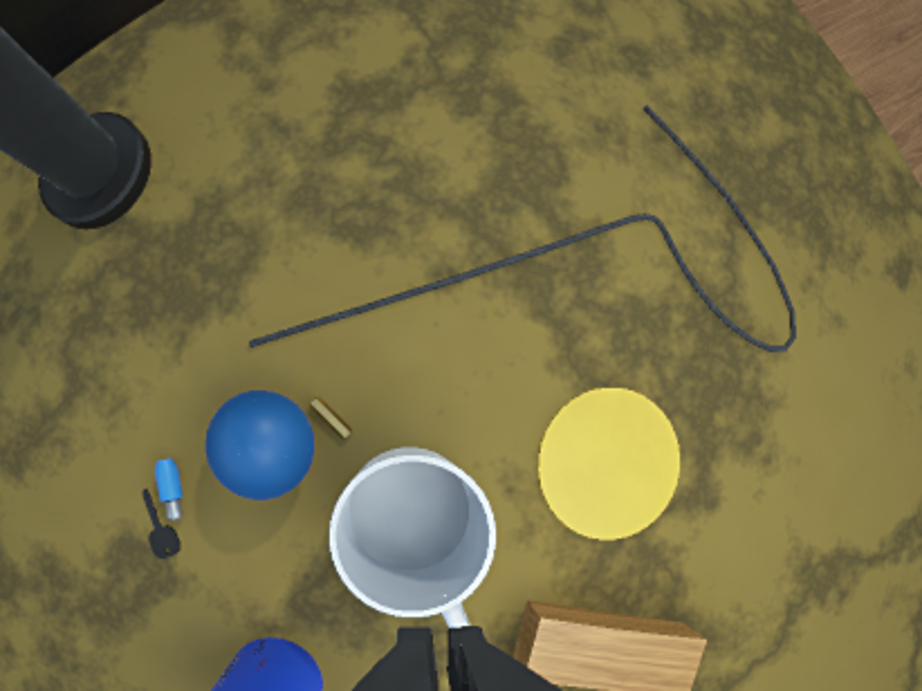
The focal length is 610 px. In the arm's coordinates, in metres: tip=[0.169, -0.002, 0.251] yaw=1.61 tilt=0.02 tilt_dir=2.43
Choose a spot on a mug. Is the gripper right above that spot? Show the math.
Mug: pixel (413, 535)
Going straight down, the gripper lands at: (415, 520)
Offset right in the image ≈ -0.001 m
Offset up in the image ≈ -0.010 m
Image right, in the arm's axes = (cos(yaw), sin(yaw)) = (cos(1.61), sin(1.61)) = (-0.039, 0.999)
Image up, in the arm's axes = (-sin(yaw), cos(yaw)) = (-0.999, -0.039)
Move = offset right × image right + offset up × image up = -0.001 × (-0.039, 0.999) + (-0.010) × (-0.999, -0.039) = (0.010, -0.001) m
Goal = tip + move = (0.169, -0.002) + (0.010, -0.001) = (0.179, -0.003) m
Distance to move = √(0.010² + (-0.001)²) = 0.010 m
Lined up (within 0.02 m)? 0.010 < 0.02, so yes
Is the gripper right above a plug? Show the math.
Plug: pixel (169, 487)
Going straight down, the gripper lands at: (415, 520)
Offset right in the image ≈ -0.162 m
Offset up in the image ≈ 0.019 m
Image right, in the arm's axes = (cos(yaw), sin(yaw)) = (cos(1.61), sin(1.61)) = (-0.039, 0.999)
Image up, in the arm's axes = (-sin(yaw), cos(yaw)) = (-0.999, -0.039)
Move = offset right × image right + offset up × image up = -0.162 × (-0.039, 0.999) + 0.019 × (-0.999, -0.039) = (-0.013, -0.163) m
Goal = tip + move = (0.169, -0.002) + (-0.013, -0.163) = (0.156, -0.165) m
Distance to move = √((-0.013)² + (-0.163)²) = 0.164 m
Lined up (within 0.02 m)? 0.164 ≥ 0.02, so no
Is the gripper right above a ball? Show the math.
Ball: pixel (259, 445)
Going straight down, the gripper lands at: (415, 520)
Offset right in the image ≈ -0.088 m
Offset up in the image ≈ 0.050 m
Image right, in the arm's axes = (cos(yaw), sin(yaw)) = (cos(1.61), sin(1.61)) = (-0.039, 0.999)
Image up, in the arm's axes = (-sin(yaw), cos(yaw)) = (-0.999, -0.039)
Move = offset right × image right + offset up × image up = -0.088 × (-0.039, 0.999) + 0.050 × (-0.999, -0.039) = (-0.047, -0.090) m
Goal = tip + move = (0.169, -0.002) + (-0.047, -0.090) = (0.122, -0.092) m
Distance to move = √((-0.047)² + (-0.090)²) = 0.102 m
Lined up (within 0.02 m)? 0.102 ≥ 0.02, so no
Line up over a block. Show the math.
Block: pixel (609, 649)
Going straight down, the gripper lands at: (415, 520)
Offset right in the image ≈ 0.123 m
Offset up in the image ≈ -0.082 m
Image right, in the arm's axes = (cos(yaw), sin(yaw)) = (cos(1.61), sin(1.61)) = (-0.039, 0.999)
Image up, in the arm's axes = (-sin(yaw), cos(yaw)) = (-0.999, -0.039)
Move = offset right × image right + offset up × image up = 0.123 × (-0.039, 0.999) + (-0.082) × (-0.999, -0.039) = (0.077, 0.126) m
Goal = tip + move = (0.169, -0.002) + (0.077, 0.126) = (0.246, 0.124) m
Distance to move = √(0.077² + 0.126²) = 0.148 m
Lined up before the move (within 0.02 m)? 0.148 ≥ 0.02, so no
